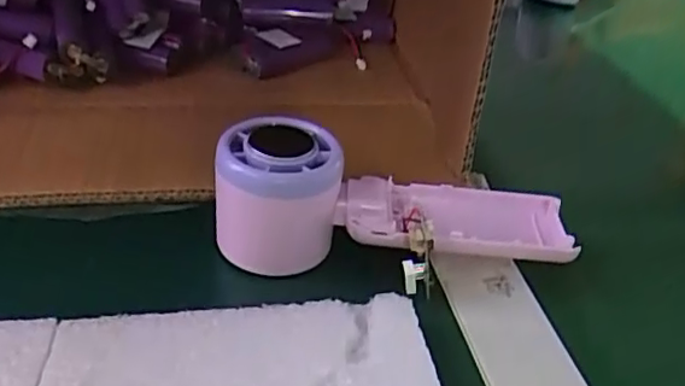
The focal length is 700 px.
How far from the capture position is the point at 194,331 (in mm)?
274

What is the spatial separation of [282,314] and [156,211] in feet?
0.340

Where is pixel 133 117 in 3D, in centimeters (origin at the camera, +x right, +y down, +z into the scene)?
(-12.8, -4.6, 42.9)

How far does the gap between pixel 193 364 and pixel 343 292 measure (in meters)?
0.070

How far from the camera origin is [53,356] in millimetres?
256

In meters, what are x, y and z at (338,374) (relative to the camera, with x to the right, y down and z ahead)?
(-0.002, 0.067, 0.258)

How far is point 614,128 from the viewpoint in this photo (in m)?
0.951

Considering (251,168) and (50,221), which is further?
(50,221)

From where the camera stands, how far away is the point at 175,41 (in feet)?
1.582

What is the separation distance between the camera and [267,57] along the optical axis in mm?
499

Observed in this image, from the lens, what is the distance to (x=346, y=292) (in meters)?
0.296

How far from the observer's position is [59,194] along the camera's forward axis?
1.130ft

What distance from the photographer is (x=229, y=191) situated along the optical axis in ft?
0.990

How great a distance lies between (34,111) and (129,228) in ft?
0.403

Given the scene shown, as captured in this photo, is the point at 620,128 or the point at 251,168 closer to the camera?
the point at 251,168

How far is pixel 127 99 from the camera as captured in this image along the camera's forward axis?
44.3cm

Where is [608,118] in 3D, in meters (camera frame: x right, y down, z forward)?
(0.355, -0.099, 0.935)

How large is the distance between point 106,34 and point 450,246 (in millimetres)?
280

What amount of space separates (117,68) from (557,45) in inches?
20.01

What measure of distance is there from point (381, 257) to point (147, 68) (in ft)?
0.821

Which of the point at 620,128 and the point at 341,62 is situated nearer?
the point at 341,62

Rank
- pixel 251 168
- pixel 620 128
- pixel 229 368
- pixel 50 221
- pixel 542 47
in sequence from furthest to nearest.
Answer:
1. pixel 620 128
2. pixel 542 47
3. pixel 50 221
4. pixel 251 168
5. pixel 229 368

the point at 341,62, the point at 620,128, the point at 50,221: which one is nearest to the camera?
the point at 50,221
